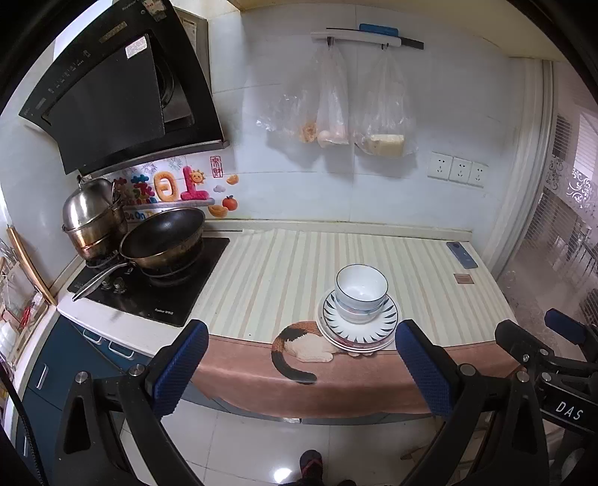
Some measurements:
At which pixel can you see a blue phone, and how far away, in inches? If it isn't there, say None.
(461,254), 28.8 in
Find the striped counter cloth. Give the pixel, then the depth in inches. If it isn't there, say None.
(276,276), 26.3 in
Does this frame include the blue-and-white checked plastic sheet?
no
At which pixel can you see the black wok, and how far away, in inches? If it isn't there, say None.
(162,233), 28.0 in
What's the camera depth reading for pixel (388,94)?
18.6 in
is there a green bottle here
no
